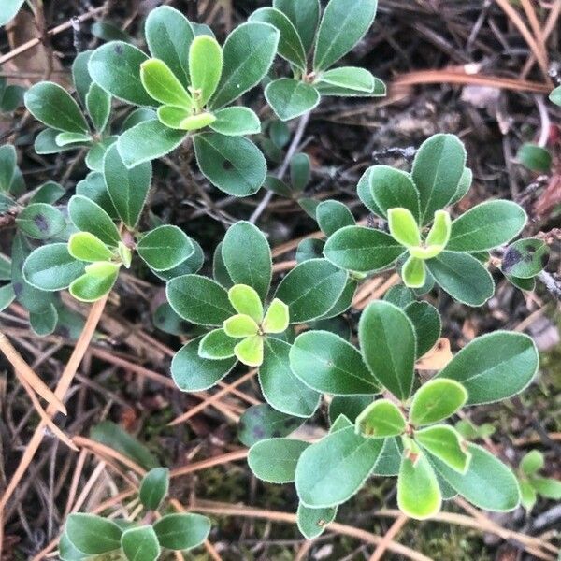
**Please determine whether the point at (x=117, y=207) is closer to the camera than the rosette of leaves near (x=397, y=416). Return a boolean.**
False

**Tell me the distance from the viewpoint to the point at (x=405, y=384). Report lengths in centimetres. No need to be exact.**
19 cm

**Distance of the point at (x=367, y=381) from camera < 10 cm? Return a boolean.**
False

